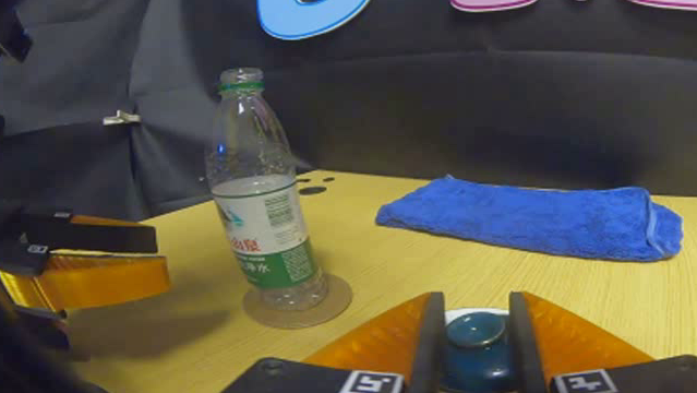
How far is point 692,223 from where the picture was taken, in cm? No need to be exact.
21 cm or so.

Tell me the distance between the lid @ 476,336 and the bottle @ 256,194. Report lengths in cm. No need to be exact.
I'd say 16 cm.

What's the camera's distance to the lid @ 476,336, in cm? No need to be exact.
Roughly 11 cm from the viewpoint.

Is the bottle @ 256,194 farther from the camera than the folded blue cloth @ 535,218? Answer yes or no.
No

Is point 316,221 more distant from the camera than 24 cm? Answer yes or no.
Yes

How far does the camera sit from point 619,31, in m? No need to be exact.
0.24 m.

